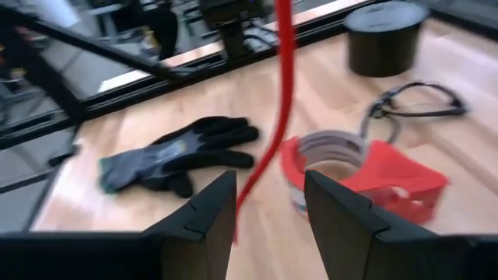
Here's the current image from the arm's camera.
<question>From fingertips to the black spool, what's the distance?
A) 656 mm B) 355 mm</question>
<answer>B</answer>
